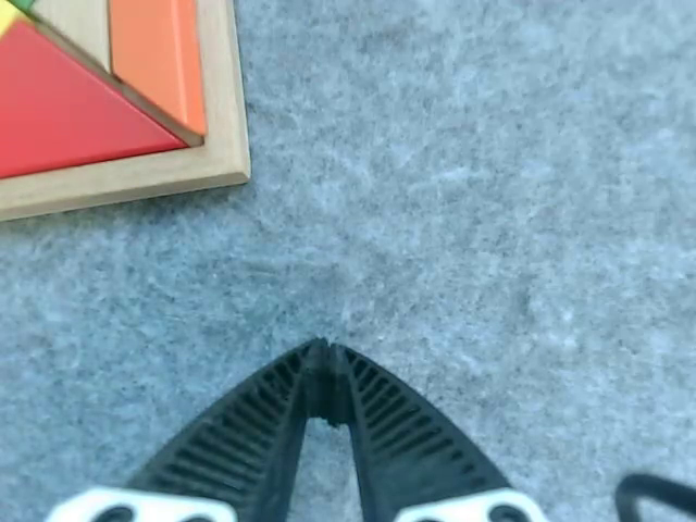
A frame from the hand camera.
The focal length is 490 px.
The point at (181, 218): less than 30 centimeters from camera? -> yes
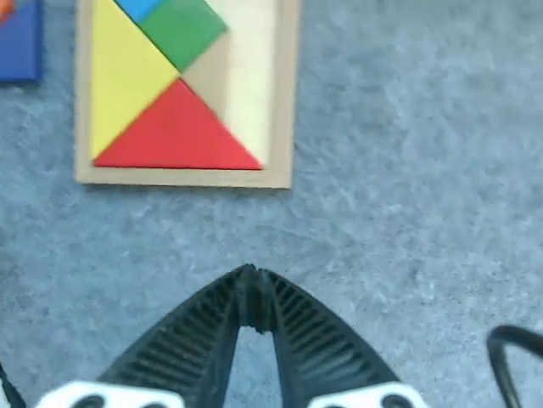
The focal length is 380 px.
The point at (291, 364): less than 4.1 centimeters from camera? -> no
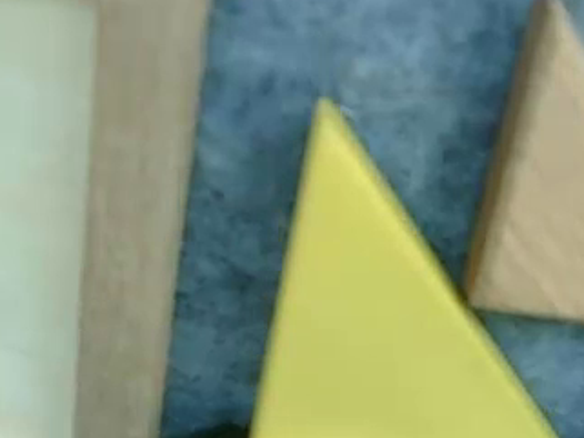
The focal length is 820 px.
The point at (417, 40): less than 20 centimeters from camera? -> yes
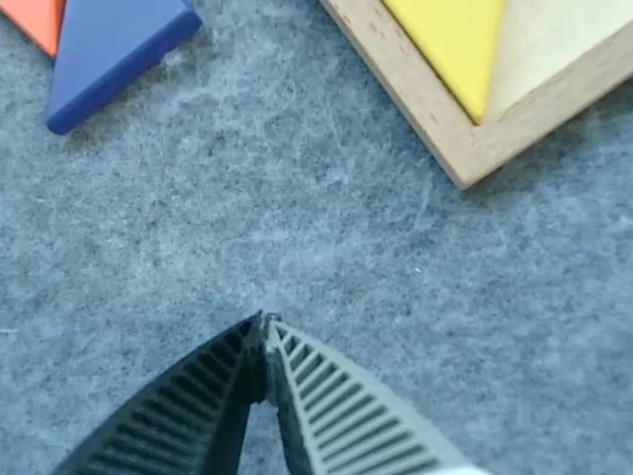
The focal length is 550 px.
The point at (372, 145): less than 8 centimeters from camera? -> no
